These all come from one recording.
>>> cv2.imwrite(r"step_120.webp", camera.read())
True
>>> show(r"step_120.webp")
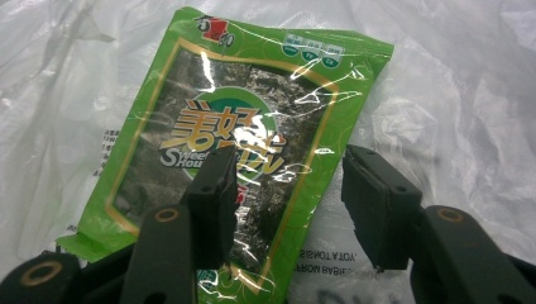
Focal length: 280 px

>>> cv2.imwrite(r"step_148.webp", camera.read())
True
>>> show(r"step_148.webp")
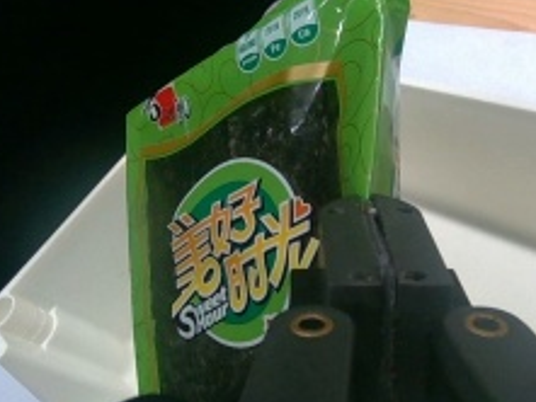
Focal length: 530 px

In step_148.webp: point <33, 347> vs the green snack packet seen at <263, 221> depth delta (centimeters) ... 11.2
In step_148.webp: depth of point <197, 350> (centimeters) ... 15.7
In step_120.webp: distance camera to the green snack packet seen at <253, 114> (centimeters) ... 12.8
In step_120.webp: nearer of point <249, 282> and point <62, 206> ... point <249, 282>
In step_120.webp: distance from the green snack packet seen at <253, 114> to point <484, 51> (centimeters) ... 10.7
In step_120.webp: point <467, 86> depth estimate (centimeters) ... 12.3
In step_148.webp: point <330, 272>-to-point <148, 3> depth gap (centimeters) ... 93.7
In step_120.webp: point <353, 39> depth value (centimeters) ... 13.0
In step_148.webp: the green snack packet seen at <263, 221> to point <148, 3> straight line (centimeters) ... 98.0
